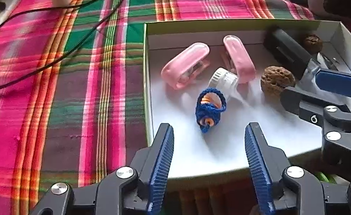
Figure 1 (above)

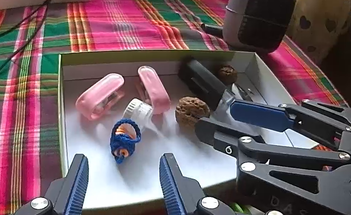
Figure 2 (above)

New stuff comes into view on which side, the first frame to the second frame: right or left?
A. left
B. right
B.
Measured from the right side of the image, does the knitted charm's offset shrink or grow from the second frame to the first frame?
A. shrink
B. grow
A.
